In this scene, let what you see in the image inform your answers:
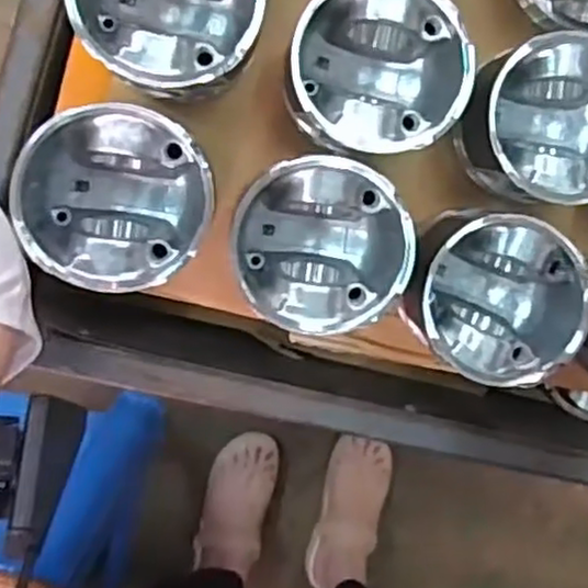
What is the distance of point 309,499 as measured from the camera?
118.0 centimetres

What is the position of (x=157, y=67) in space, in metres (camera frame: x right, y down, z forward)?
(-0.067, -0.113, 0.381)

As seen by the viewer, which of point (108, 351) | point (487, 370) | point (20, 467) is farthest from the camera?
point (108, 351)

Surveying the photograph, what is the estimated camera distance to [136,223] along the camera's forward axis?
41.7 cm

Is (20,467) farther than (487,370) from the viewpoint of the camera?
No

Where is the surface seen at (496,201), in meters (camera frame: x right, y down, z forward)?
(0.129, -0.059, 0.478)

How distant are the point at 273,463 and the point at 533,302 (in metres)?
0.768

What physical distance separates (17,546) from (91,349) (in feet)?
0.419

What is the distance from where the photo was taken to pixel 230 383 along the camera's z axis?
48.8 cm

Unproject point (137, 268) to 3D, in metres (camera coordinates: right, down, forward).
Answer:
(-0.078, -0.014, 0.399)

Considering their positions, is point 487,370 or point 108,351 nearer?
point 487,370

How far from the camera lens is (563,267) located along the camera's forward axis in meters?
0.415

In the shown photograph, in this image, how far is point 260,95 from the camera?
1.513 feet

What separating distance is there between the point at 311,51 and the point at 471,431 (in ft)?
0.837

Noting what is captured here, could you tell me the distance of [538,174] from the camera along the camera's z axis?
15.91 inches

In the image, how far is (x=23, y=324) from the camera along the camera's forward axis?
0.424 meters

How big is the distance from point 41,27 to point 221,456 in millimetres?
801

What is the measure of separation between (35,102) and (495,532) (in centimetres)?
103.0

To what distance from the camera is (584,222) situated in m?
0.490

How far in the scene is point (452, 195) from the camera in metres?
0.478

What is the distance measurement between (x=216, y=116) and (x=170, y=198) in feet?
0.205

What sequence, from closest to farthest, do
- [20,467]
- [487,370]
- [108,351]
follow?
[20,467] < [487,370] < [108,351]
